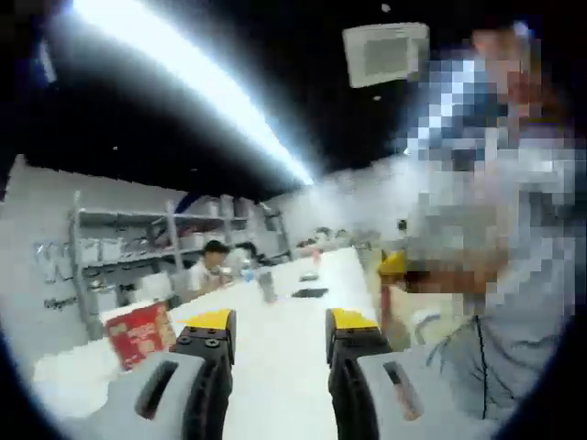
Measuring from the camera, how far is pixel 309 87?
2.060 metres

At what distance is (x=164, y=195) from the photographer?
3112mm

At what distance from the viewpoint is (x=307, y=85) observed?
201.6 cm

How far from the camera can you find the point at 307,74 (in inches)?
71.32
